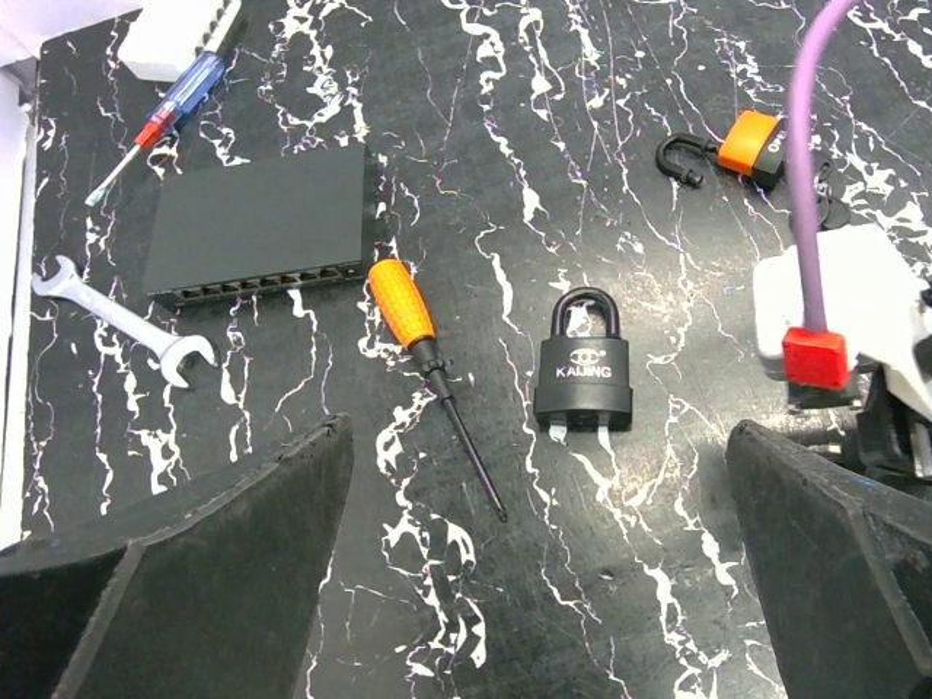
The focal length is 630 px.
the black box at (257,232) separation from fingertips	361 millimetres.
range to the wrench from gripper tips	381 millimetres.
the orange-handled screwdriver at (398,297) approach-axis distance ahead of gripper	201 millimetres.
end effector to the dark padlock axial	129 millimetres.
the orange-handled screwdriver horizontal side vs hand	Left.
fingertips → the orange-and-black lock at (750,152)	328 millimetres.
